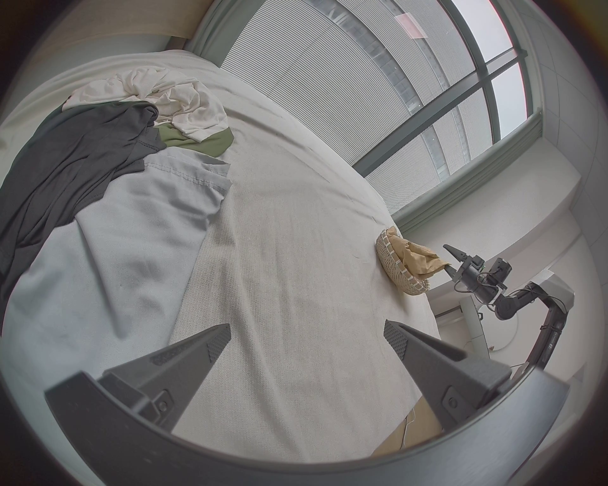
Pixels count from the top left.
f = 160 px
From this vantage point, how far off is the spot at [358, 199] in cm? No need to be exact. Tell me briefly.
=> About 75 cm from the camera.
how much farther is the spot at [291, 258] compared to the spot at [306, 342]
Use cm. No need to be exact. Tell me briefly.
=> By about 6 cm.
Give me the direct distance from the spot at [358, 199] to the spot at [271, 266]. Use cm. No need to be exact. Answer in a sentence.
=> It comes to 65 cm.
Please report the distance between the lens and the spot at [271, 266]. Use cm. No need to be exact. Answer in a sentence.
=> I'd say 23 cm.
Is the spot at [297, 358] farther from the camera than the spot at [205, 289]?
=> yes
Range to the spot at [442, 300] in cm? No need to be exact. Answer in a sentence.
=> It's 175 cm away.
